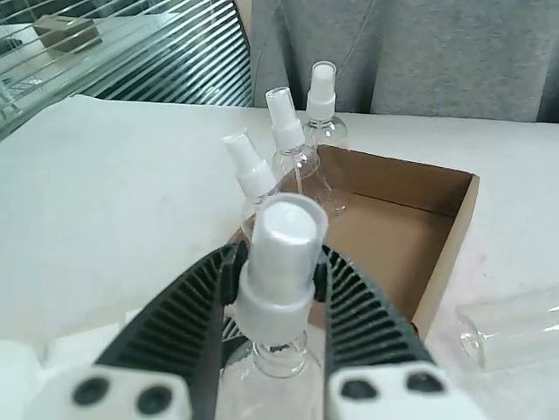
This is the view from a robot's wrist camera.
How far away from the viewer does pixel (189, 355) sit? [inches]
3.5

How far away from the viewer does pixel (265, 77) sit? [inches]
21.3

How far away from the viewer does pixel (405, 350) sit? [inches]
3.4

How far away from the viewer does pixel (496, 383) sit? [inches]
10.4

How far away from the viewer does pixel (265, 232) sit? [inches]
4.6

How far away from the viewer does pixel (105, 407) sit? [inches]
2.7

